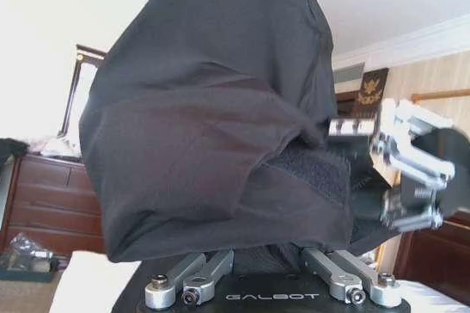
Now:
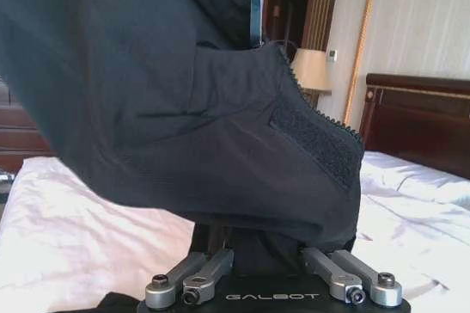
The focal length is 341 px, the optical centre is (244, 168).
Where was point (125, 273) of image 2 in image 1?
out of view
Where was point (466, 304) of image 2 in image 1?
out of view
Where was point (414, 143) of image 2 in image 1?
[458, 278]
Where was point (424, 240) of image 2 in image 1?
out of view
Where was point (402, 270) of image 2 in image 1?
out of view
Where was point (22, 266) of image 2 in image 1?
out of view
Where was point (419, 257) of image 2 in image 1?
out of view
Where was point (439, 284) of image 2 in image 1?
out of view
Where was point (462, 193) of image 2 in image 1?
out of view
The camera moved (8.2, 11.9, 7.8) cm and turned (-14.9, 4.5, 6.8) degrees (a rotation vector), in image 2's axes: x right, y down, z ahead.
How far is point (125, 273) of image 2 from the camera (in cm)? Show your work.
Match in image 1: out of view, so can't triangulate
Depth ≈ 72.8 cm
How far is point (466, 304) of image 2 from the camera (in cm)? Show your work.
Match in image 1: out of view, so can't triangulate
Depth ≈ 78.4 cm
